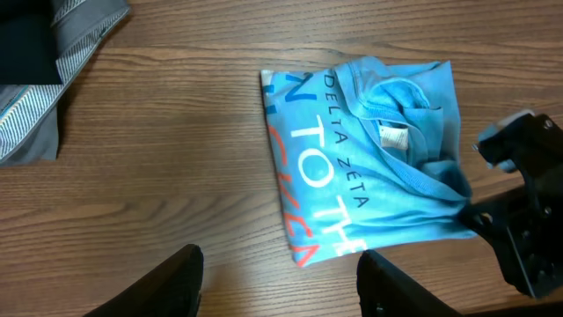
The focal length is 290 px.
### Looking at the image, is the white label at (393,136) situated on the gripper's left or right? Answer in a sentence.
Aligning the TCP with the white label at (393,136) requires a shift to the right.

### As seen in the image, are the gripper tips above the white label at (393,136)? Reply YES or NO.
NO.

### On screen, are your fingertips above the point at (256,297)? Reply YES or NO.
YES.

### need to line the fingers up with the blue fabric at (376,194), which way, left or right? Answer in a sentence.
From the hand's current position, the blue fabric at (376,194) is to the right.

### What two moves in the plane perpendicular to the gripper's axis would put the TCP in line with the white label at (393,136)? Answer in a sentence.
The sideways and vertical offset from the gripper's axis to the white label at (393,136) is 11.8 cm right and 3.9 cm down.

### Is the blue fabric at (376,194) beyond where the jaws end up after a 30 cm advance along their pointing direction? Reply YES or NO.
NO.

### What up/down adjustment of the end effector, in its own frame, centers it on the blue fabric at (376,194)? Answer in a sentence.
The up/down offset of the blue fabric at (376,194) from the tool axis, in the gripper frame, is 8.6 cm down.

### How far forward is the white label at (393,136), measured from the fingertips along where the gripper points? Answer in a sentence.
The forward offset of the white label at (393,136) from the gripper's fingertips along the gripper's axis is 21.2 cm.

